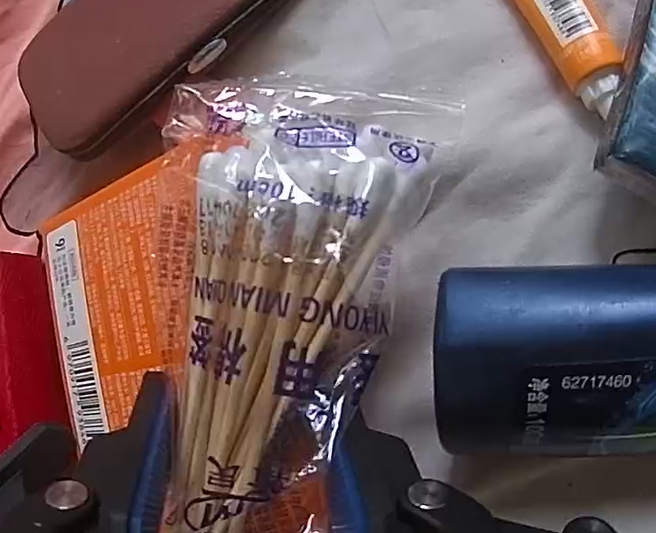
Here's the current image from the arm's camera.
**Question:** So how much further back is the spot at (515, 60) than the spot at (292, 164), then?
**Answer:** 3.0 cm

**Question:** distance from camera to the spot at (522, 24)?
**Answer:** 12.7 cm

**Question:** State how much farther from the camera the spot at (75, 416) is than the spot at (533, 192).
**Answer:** 2.0 cm

